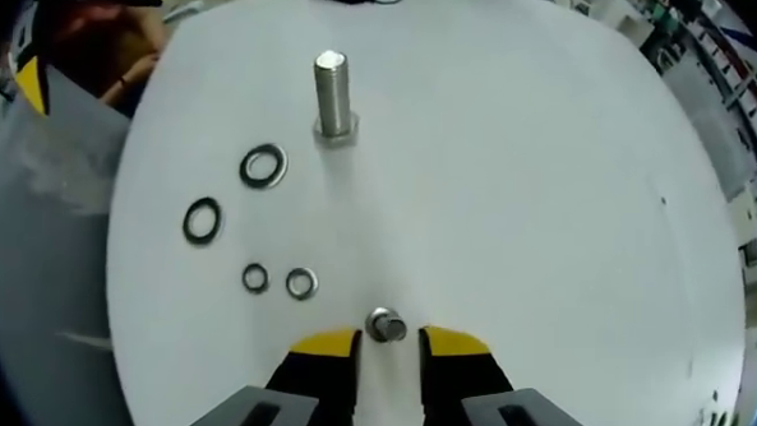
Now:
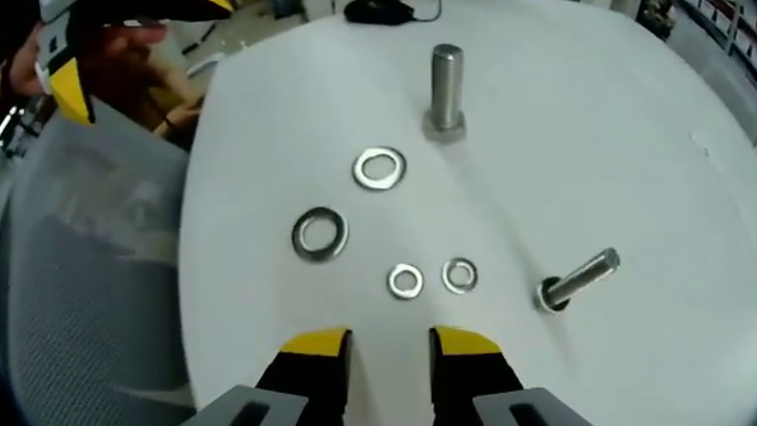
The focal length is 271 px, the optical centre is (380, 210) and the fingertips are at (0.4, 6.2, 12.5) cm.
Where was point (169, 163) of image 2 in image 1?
[110, 128]
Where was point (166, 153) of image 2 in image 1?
[108, 120]
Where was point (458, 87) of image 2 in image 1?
[344, 97]
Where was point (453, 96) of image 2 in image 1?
[339, 105]
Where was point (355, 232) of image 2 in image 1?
[230, 225]
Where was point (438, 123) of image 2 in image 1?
[324, 128]
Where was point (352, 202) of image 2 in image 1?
[234, 195]
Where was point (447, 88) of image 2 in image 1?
[330, 98]
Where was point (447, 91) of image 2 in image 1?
[330, 100]
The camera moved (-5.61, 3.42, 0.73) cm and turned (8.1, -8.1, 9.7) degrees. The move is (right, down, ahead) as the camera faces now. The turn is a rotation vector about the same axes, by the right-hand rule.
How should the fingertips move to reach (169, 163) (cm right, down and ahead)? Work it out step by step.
Same point in image 1: (110, 128)
Lens distortion: too large to triangulate
Depth by eye ≈ 20.8 cm
Right of the camera ≈ -21.2 cm
Down from the camera ≈ -4.7 cm
From the fingertips = (right, down, depth) − fingertips = (-21.2, -4.7, 20.8) − (0.4, 6.2, 12.5) = (-21.6, -10.9, 8.3) cm
Would closing now pinch that exact spot? no
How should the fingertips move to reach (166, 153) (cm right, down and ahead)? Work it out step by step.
Same point in image 1: (108, 120)
Lens distortion: too large to triangulate
Depth by eye ≈ 20.6 cm
Right of the camera ≈ -21.6 cm
Down from the camera ≈ -5.7 cm
From the fingertips = (right, down, depth) − fingertips = (-21.6, -5.7, 20.6) − (0.4, 6.2, 12.5) = (-22.0, -11.9, 8.1) cm
Would closing now pinch that exact spot? no
